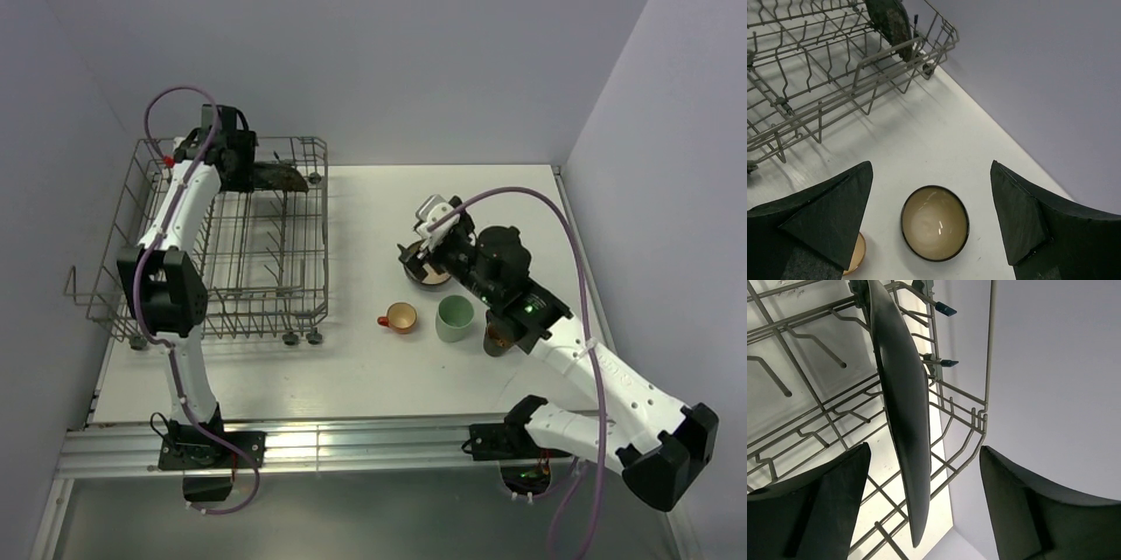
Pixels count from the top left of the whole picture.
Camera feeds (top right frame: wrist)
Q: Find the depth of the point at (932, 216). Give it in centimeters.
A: Close to 44.6 centimeters.
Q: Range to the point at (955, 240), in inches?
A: It's roughly 15.7 inches from the lens.
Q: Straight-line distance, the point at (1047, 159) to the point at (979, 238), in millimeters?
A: ~304 millimeters
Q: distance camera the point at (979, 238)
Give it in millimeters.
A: It's about 471 millimeters away.
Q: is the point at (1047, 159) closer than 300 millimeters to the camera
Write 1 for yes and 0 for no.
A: 0
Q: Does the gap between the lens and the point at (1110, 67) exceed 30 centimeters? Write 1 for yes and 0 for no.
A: 1
